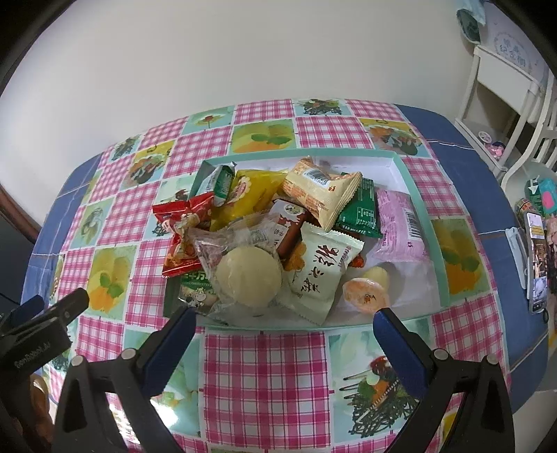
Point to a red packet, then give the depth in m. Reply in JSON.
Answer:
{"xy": [183, 230], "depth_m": 0.184}

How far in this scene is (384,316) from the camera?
0.09m

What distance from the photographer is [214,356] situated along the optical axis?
0.625 ft

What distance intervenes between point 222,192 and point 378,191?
18.3cm

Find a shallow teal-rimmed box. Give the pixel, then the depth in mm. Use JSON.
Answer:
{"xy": [407, 174], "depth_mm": 247}

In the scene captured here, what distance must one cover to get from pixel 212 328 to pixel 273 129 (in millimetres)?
337

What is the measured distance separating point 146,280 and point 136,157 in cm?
32.0

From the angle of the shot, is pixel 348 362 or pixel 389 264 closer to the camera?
pixel 348 362

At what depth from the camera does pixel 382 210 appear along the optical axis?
21.9 cm

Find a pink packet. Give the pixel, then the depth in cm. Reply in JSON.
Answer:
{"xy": [400, 223], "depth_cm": 19.7}

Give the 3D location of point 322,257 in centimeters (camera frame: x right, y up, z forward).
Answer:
(3.7, -1.1, 19.9)

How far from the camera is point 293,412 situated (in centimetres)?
15.6

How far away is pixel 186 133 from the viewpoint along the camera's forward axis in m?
0.38

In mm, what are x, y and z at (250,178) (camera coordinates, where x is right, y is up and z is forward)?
(-36, 76, 234)

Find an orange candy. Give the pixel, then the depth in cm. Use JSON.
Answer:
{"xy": [366, 296], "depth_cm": 18.1}

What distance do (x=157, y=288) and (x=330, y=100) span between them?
19.48 inches

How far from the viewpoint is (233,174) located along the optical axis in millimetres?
262

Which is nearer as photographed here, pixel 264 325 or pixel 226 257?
pixel 226 257

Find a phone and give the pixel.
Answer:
[536, 258]

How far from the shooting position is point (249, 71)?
349mm

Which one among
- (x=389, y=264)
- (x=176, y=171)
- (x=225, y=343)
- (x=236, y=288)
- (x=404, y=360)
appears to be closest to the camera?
(x=404, y=360)

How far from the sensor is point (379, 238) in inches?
9.11

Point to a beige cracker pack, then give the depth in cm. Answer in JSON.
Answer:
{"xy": [320, 188], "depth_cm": 20.4}
